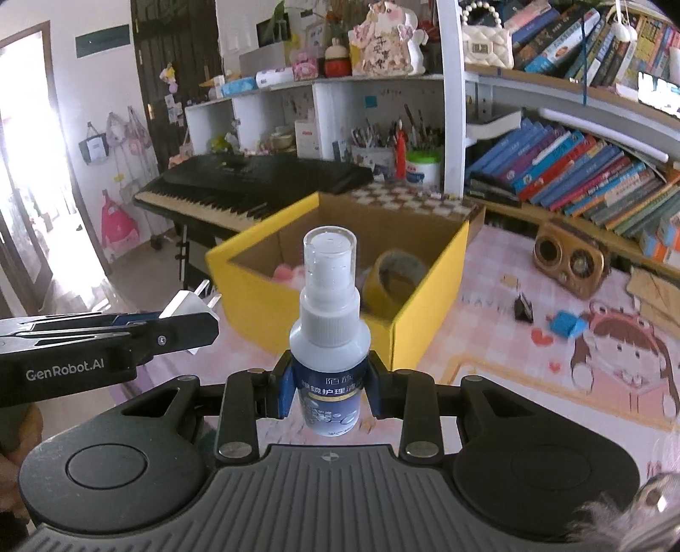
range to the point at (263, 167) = 89cm
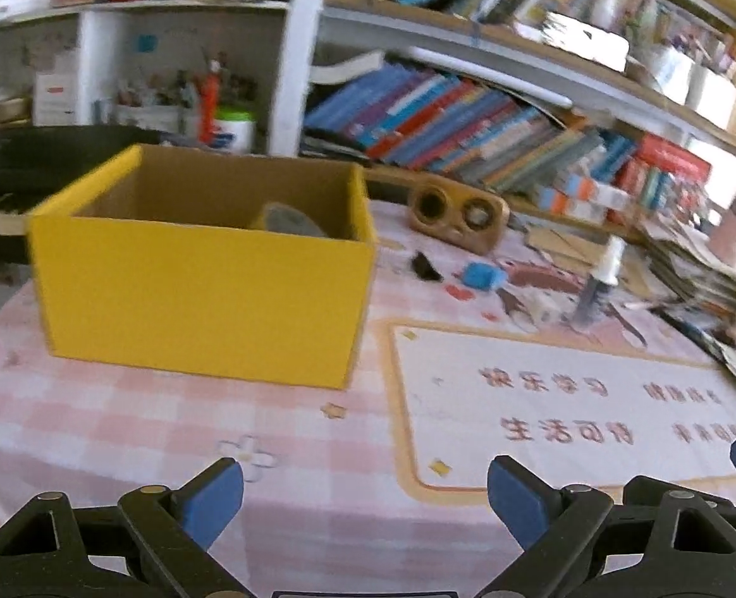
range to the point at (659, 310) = 62cm
